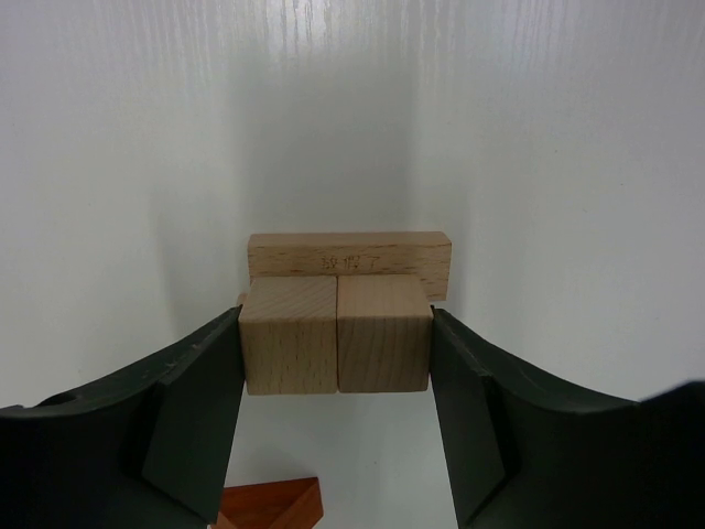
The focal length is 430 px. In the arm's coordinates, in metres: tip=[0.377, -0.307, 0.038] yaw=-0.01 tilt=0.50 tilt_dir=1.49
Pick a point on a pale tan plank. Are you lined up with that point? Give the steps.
Pale tan plank: pixel (420, 254)
Where the gripper would land: (337, 318)
Gap right in the picture ≈ 0.032 m
Gap up in the picture ≈ 0.017 m
Picture right, in the arm's axes = (cos(yaw), sin(yaw)) = (cos(-0.01), sin(-0.01)) = (1.000, -0.010)
Picture up, in the arm's axes = (-sin(yaw), cos(yaw)) = (0.010, 1.000)
Move = gap right * picture right + gap up * picture up = 0.032 * (1.000, -0.010) + 0.017 * (0.010, 1.000) = (0.032, 0.017) m
Goal = tip + move = (0.377, -0.307) + (0.032, 0.017) = (0.409, -0.290) m
Length of the move = sqrt(0.032^2 + 0.017^2) = 0.036 m
Lined up (within 0.02 m)? 0.036 >= 0.02, so no
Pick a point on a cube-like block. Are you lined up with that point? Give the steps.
Cube-like block: pixel (386, 316)
Where the gripper would land: (337, 318)
Gap right in the picture ≈ 0.016 m
Gap up in the picture ≈ 0.008 m
Picture right, in the arm's axes = (cos(yaw), sin(yaw)) = (cos(-0.01), sin(-0.01)) = (1.000, -0.010)
Picture up, in the arm's axes = (-sin(yaw), cos(yaw)) = (0.010, 1.000)
Move = gap right * picture right + gap up * picture up = 0.016 * (1.000, -0.010) + 0.008 * (0.010, 1.000) = (0.016, 0.008) m
Goal = tip + move = (0.377, -0.307) + (0.016, 0.008) = (0.393, -0.299) m
Length of the move = sqrt(0.016^2 + 0.008^2) = 0.018 m
Lined up (within 0.02 m)? 0.018 < 0.02, so yes
